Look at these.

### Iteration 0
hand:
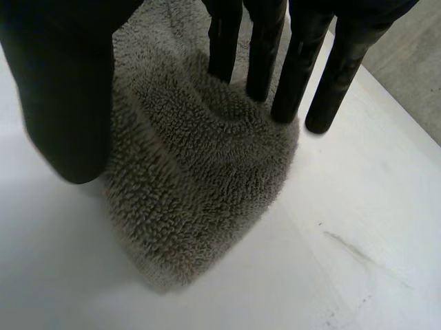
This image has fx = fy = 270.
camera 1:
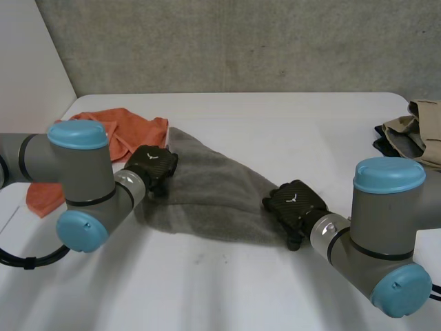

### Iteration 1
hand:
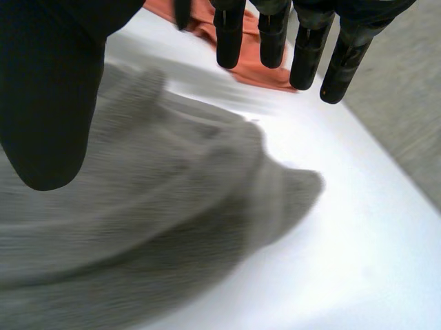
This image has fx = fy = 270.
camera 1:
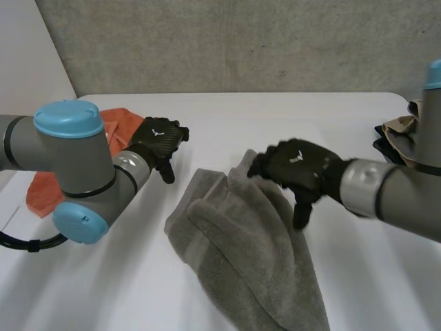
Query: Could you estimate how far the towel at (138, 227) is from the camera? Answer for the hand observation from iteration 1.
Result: Roughly 23.1 cm from the viewpoint.
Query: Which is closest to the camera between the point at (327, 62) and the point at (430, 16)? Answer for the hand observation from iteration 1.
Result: Going with the point at (430, 16).
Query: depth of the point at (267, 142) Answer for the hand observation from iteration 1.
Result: Close to 41.1 cm.
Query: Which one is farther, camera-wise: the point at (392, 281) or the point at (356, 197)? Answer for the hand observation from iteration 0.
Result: It would be the point at (356, 197).
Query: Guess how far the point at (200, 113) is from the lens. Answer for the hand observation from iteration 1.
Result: Estimated at 37.4 cm.
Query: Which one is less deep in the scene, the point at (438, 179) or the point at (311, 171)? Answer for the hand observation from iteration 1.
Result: The point at (311, 171) is closest.
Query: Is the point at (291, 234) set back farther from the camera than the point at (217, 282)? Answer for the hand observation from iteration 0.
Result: yes
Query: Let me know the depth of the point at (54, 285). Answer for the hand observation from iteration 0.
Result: 8.8 cm from the camera.
